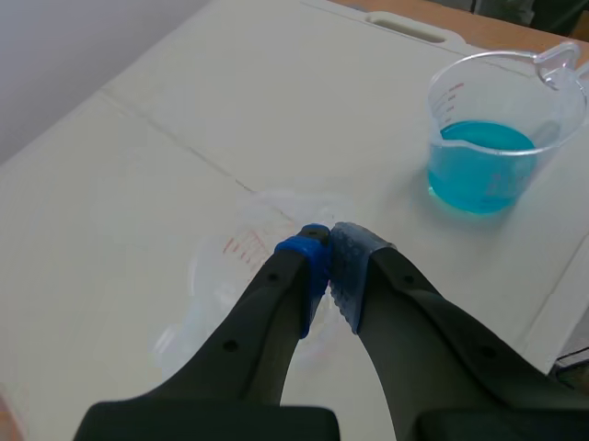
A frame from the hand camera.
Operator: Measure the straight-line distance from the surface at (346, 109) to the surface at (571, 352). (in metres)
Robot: about 0.279 metres
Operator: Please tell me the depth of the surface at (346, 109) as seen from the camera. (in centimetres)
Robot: about 37.2 centimetres
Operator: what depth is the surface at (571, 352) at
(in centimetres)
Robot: about 24.2 centimetres
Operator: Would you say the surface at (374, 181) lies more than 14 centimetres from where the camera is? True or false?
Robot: true
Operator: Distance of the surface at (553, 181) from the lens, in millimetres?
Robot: about 289 millimetres
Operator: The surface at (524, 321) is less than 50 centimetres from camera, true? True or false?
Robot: true
